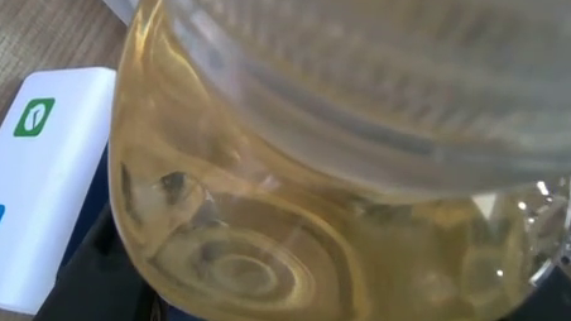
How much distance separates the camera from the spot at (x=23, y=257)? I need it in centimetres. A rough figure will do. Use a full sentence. The spot at (x=23, y=257) sits 13 cm from the camera.
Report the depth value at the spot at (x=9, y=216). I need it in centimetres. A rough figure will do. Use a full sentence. The spot at (x=9, y=216) has a depth from the camera of 14 cm.
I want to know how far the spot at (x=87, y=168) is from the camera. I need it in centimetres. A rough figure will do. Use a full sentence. The range from the camera to the spot at (x=87, y=168) is 15 cm.
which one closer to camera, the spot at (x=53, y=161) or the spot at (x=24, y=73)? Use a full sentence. Between the spot at (x=53, y=161) and the spot at (x=24, y=73), the one that comes first in depth is the spot at (x=53, y=161).
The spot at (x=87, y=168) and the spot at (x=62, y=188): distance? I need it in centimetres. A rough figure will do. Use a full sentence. The actual distance between the spot at (x=87, y=168) and the spot at (x=62, y=188) is close to 1 cm.
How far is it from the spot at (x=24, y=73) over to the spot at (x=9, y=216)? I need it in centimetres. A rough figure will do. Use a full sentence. The vector from the spot at (x=24, y=73) to the spot at (x=9, y=216) has a length of 8 cm.
